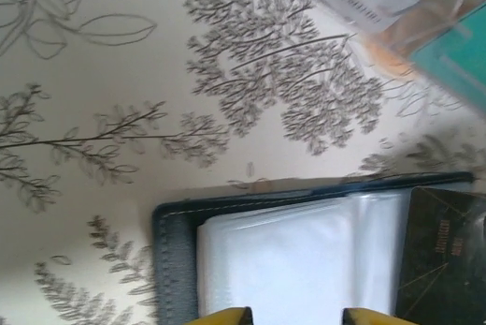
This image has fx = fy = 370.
How far is it, along the gripper's heading, from the fingertips to the card holder located at x=177, y=220? Tell me briefly.
Answer: About 3.4 cm, forward only.
What is the two-direction offset between the gripper axis and the card holder located at x=177, y=220? Tell me briefly.
Answer: Go 4.0 cm left and 1.1 cm up.
What distance is the dark card located at x=476, y=248 from the robot's fingertips? Tell me briefly.
Answer: I estimate 9.5 cm.
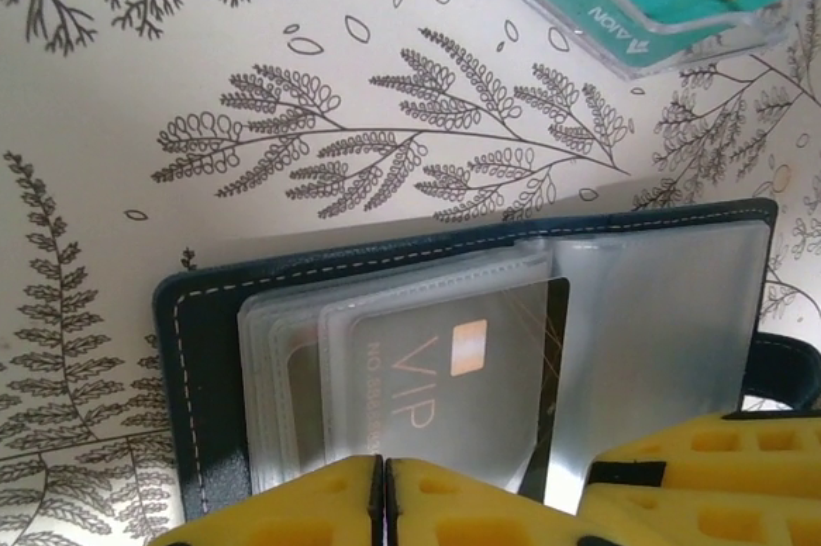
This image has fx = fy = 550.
How far is it, along the gripper's heading, from the fingertips to the card holder located at x=196, y=304? Tell me briefly.
Answer: About 0.9 cm, forward only.
What is the two-direction offset between the gripper axis and the card holder located at x=196, y=304? Tell me briefly.
Answer: Go 3.1 cm left and 3.0 cm up.
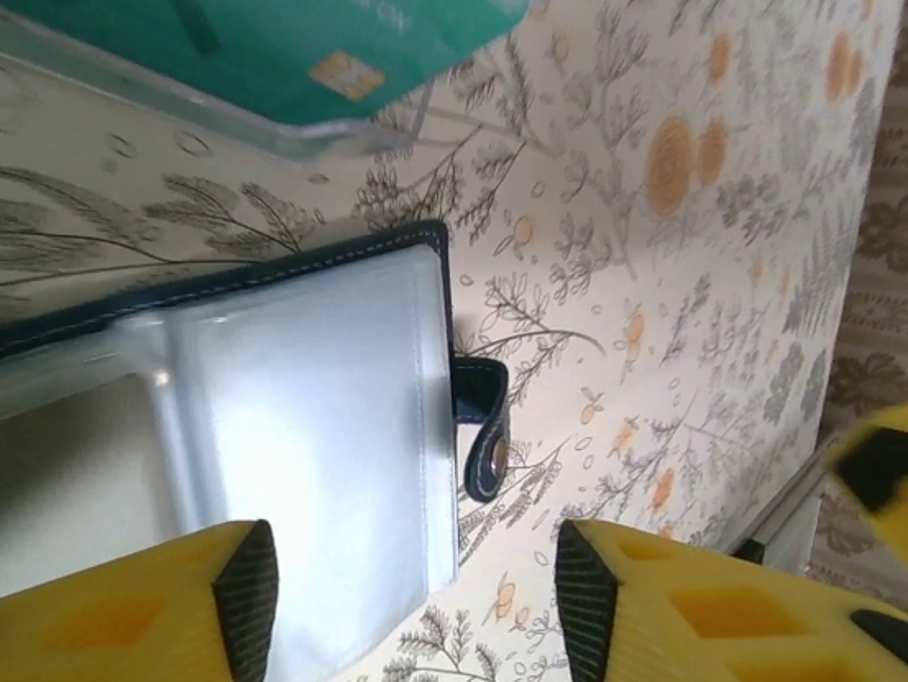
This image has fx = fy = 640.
How far is it, along the gripper's heading, from the fingertips to the teal credit card located at x=306, y=22? Tell me briefly.
Answer: About 3.3 cm, forward only.
What is the two-direction offset between the gripper axis and the teal credit card located at x=306, y=22? Tell me briefly.
Answer: Go 1.6 cm left and 7.0 cm up.
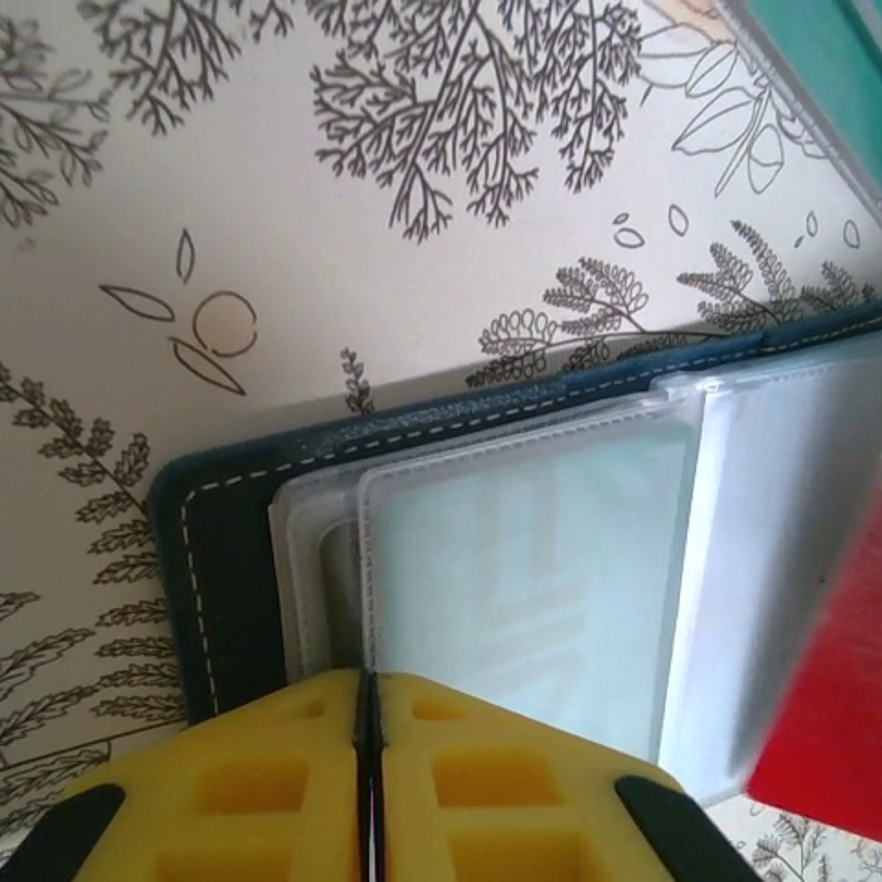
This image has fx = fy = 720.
How far is it, along the gripper's heading, from the fingertips to the wallet located at x=596, y=550? Tell me briefly.
Answer: About 1.8 cm, forward only.
What is the two-direction offset between the gripper axis and the wallet located at x=596, y=550? Tell me briefly.
Answer: Go 3.3 cm right and 1.2 cm up.
